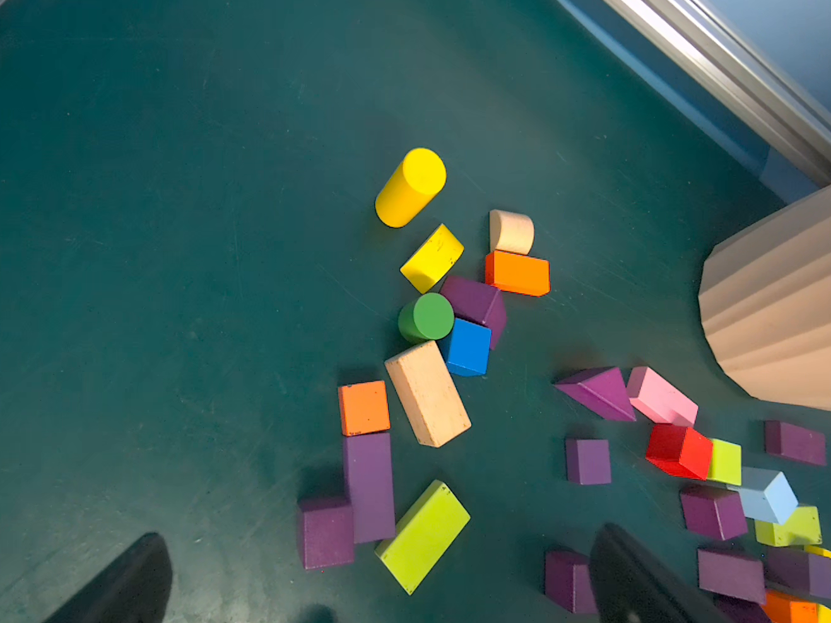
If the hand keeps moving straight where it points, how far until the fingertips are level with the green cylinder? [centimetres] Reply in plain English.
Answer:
Around 18.1 cm to go.
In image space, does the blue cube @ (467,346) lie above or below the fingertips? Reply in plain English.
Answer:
The blue cube @ (467,346) appears above the fingertips in the image.
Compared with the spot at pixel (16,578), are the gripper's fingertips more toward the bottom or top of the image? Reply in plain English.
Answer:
The gripper's fingertips are closer to the top edge than the spot at pixel (16,578).
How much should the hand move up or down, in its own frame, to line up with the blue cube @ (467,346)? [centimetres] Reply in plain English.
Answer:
It's 6.8 cm down in the gripper's frame.
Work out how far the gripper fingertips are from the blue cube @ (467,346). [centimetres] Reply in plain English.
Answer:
approx 20.1 cm
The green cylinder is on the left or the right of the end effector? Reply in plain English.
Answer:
Going by the photo, right.
